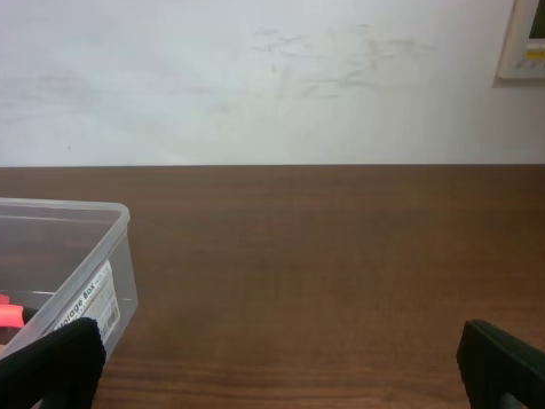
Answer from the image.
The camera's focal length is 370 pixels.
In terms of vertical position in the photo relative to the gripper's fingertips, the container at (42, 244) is further up.
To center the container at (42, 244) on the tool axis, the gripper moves 213 millimetres to the left and 101 millimetres down.
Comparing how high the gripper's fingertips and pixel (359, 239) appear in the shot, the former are lower.
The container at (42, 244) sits 316 millimetres from the gripper's fingertips.
